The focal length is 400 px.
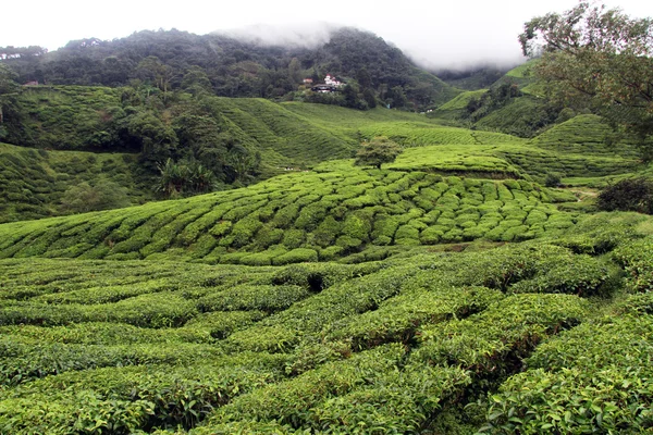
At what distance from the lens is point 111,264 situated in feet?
72.4

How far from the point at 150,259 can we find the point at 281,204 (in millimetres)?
10008

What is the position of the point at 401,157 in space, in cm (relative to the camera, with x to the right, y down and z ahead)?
(1028, -833, 5541)

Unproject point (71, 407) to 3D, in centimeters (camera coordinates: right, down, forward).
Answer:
(-354, 264, 558)

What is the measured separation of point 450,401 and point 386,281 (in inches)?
268

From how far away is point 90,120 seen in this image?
218ft

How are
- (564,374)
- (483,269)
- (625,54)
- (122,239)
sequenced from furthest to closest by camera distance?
(122,239) > (625,54) > (483,269) > (564,374)

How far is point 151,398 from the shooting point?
20.4 feet

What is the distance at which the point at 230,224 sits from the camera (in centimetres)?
2817

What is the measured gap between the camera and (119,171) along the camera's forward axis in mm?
55250

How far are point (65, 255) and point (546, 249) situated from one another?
2813cm

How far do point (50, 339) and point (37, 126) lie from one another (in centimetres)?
6700

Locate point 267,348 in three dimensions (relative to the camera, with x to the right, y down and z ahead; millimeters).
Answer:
(-1378, 3046, 9336)

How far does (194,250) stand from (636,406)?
2482 cm

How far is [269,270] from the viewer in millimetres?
18750

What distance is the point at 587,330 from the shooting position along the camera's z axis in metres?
6.81

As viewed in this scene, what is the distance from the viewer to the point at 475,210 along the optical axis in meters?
30.5

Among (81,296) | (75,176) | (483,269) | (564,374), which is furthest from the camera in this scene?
(75,176)

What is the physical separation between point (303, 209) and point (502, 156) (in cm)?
3580

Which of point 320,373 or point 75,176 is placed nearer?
point 320,373

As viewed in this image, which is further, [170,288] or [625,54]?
[625,54]

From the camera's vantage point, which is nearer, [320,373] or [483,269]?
[320,373]

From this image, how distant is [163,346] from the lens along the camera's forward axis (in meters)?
9.40
